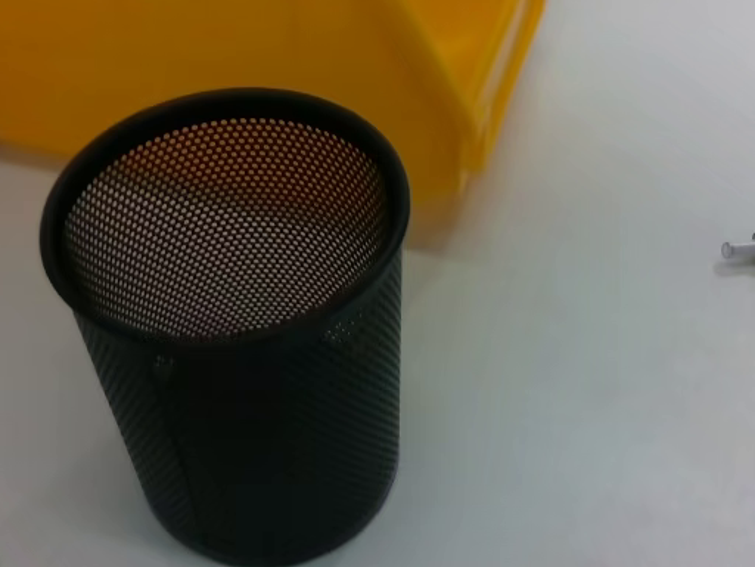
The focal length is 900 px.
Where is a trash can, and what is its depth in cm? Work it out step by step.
Position in the image: (221, 235)
Endpoints: (209, 556), (231, 90)
Apparent size = √((231 - 209)² + (556 - 90)²) = 467 px
Actual size ≈ 12.7 cm
Distance = focal length · actual size / apparent size = 900 · 12.7 / 467 = 24.5 cm
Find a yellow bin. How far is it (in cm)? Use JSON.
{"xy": [81, 21], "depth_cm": 31.1}
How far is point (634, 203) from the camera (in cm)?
33.4
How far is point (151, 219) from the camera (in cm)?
24.4
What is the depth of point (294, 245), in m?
0.259
